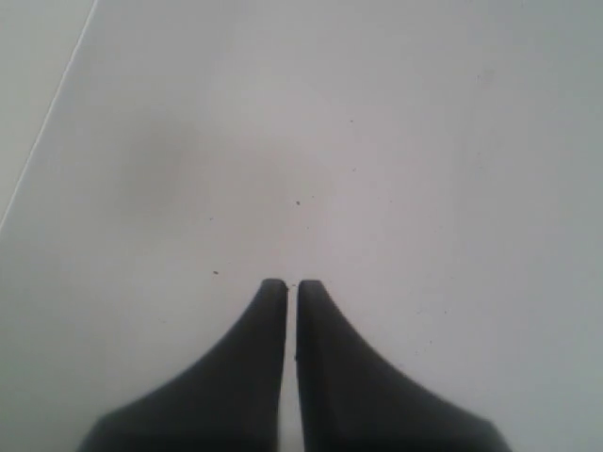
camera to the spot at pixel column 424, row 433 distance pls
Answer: 5.3 cm.
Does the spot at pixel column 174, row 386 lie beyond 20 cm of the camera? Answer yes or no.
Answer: No.
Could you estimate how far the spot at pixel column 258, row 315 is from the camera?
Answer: 9.3 cm.
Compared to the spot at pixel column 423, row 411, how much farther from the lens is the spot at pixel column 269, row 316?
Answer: 3.4 cm.
